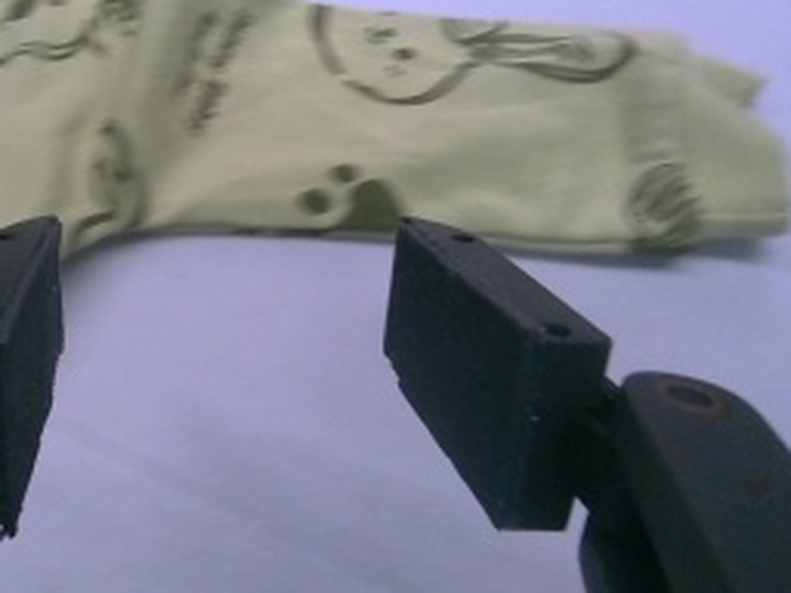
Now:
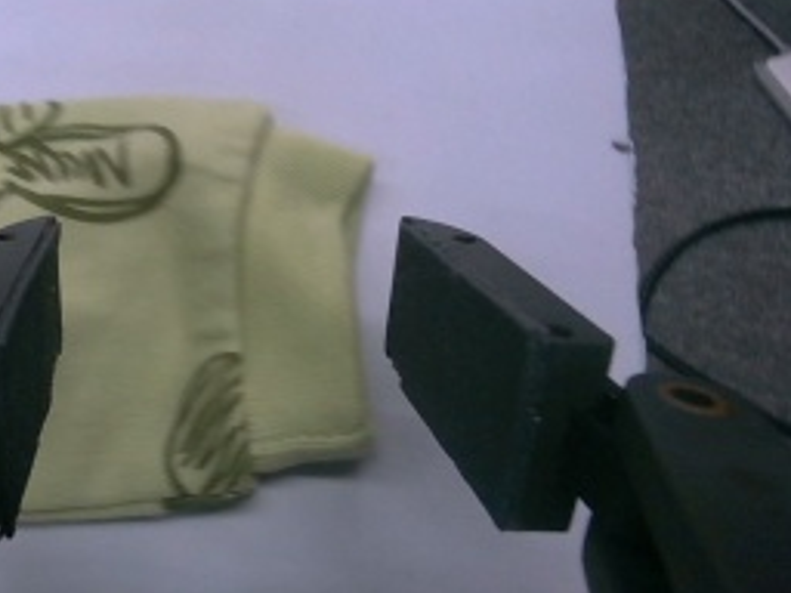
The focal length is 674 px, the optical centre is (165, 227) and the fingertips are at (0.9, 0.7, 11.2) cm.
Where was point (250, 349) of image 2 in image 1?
[693, 160]
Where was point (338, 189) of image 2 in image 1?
[735, 92]
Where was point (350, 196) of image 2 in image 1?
[744, 97]
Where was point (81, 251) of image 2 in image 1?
[543, 100]
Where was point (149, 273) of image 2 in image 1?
[600, 116]
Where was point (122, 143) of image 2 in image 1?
[580, 38]
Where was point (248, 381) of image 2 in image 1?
[694, 176]
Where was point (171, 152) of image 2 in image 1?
[624, 45]
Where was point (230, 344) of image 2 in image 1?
[673, 158]
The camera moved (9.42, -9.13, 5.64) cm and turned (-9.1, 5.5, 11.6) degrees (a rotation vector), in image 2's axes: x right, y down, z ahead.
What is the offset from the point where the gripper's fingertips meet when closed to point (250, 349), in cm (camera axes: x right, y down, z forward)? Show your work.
In image 1: (693, 160)
Lens distortion: small
Corrected for the turn = (693, 160) rotated by (9.1, -5.5, -11.6) degrees = (581, -39)
Disparity in y = -39 - 349 = -388 px
Pixels from centre = -39 - 227 = -266 px
Depth = (focal length · move down - pixels from centre · move ahead) / disparity = (674 · (-9.13) - (-266) · 5.64) / (-388) = (-6153.62 - (-1500.24)) / (-388) = -4653.38 / (-388) = 12.0 cm
Right of the camera = (x - centre x) · depth / focal length = (250 - 165) · 12.0 / 674 = 1.5 cm
Down from the camera = (y - centre y) · depth / focal length = (349 - 227) · 12.0 / 674 = 2.2 cm
Offset = (right, down, depth) - fingertips = (1.5, 2.2, 12.0) - (0.9, 0.7, 11.2) = (0.6, 1.5, 0.8) cm
Between the fingers? maybe
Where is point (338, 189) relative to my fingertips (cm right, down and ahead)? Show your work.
In image 1: (735, 92)
Lens distortion: small
Corrected for the turn = (735, 92) rotated by (9.1, -5.5, -11.6) degrees = (613, -115)
Disparity in y = -115 - 189 = -304 px
Pixels from centre = -115 - 227 = -342 px
Depth = (focal length · move down - pixels from centre · move ahead) / disparity = (674 · (-9.13) - (-342) · 5.64) / (-304) = (-6153.62 - (-1928.88)) / (-304) = -4224.74 / (-304) = 13.9 cm
Right of the camera = (x - centre x) · depth / focal length = (338 - 165) · 13.9 / 674 = 3.6 cm
Down from the camera = (y - centre y) · depth / focal length = (189 - 227) · 13.9 / 674 = -0.8 cm
Offset = (right, down, depth) - fingertips = (3.6, -0.8, 13.9) - (0.9, 0.7, 11.2) = (2.7, -1.5, 2.7) cm
Between the fingers? no
